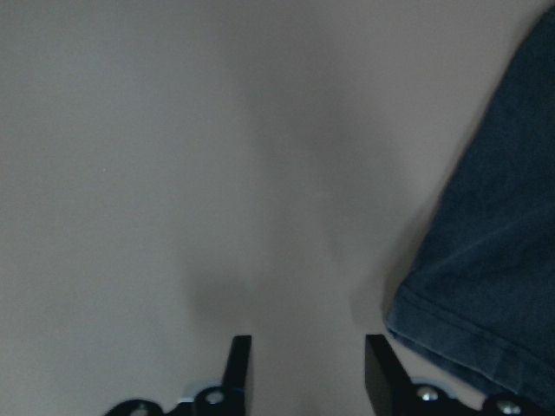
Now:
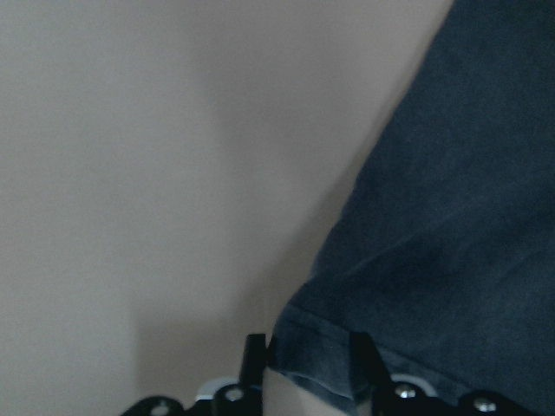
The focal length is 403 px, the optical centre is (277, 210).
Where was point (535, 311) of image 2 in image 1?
out of view
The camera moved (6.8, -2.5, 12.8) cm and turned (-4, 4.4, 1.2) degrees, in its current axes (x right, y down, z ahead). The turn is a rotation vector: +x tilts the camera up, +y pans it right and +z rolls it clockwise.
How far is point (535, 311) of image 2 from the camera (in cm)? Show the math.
Match in image 1: out of view, so can't triangulate
Depth ≈ 18.0 cm
